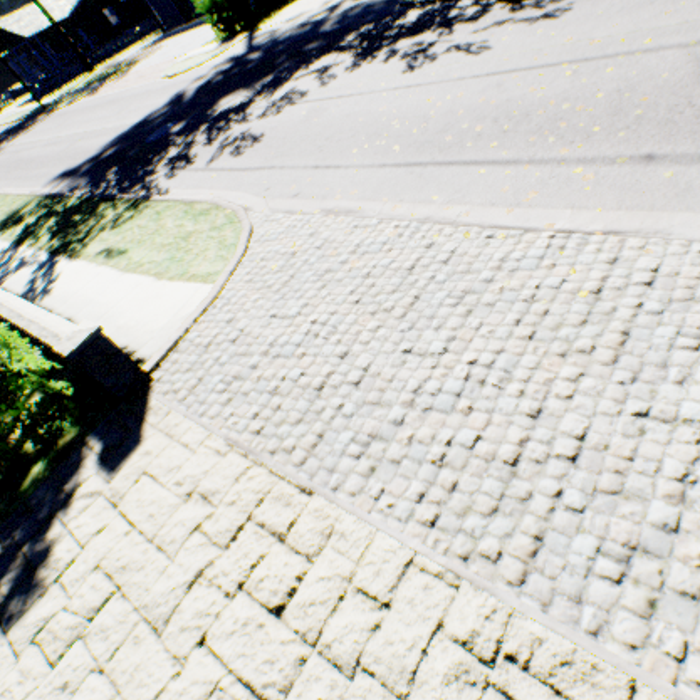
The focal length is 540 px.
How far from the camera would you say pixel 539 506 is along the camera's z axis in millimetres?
3560

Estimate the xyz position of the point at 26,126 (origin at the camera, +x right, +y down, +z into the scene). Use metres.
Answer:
(-21.57, -15.16, 36.92)

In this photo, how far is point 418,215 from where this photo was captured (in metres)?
6.57

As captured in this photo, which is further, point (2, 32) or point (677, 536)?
point (2, 32)

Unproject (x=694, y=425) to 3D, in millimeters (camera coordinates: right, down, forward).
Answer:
(2213, 481, 3322)

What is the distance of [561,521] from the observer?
11.3ft

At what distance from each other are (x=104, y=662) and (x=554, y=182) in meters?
5.98

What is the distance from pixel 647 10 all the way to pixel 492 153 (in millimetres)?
4039

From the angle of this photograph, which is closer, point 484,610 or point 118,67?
point 484,610

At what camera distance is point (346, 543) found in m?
4.15

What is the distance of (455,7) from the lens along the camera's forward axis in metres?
12.4

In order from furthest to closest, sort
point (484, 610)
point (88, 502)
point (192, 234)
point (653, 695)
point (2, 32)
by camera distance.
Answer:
point (2, 32) > point (192, 234) > point (88, 502) > point (484, 610) > point (653, 695)

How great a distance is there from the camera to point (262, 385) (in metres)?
5.82

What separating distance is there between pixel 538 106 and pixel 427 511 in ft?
19.4

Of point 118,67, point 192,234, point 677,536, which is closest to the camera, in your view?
point 677,536

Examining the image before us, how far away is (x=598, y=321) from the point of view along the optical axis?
415cm

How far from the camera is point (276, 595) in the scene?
4.18m

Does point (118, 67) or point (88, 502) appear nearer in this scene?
point (88, 502)

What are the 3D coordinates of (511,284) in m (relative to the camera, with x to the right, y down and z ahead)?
(1.54, -0.63, 4.93)

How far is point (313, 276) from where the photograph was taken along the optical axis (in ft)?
22.2

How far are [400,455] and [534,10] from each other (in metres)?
9.93

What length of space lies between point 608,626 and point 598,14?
9441mm

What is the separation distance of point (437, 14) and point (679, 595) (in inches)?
551
